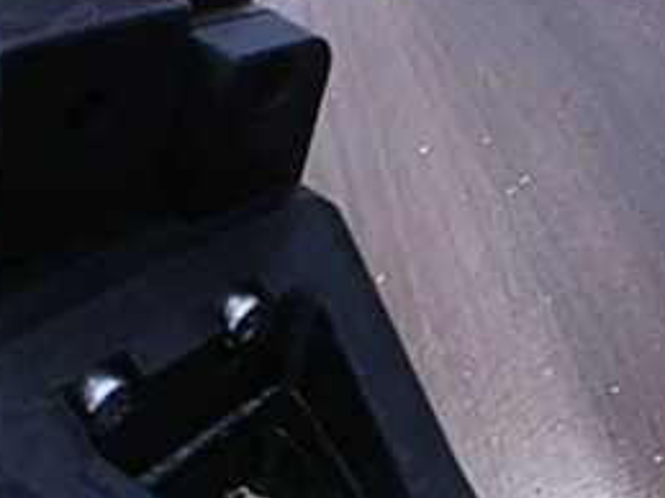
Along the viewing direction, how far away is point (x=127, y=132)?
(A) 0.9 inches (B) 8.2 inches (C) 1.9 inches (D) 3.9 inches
D

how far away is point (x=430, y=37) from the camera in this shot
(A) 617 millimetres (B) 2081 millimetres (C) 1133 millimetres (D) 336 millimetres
D

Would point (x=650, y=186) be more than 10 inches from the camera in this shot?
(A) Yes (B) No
B

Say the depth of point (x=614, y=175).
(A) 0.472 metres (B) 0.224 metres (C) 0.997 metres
B

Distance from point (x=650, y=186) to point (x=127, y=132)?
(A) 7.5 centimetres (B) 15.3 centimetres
B

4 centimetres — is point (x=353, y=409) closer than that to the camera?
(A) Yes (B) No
B

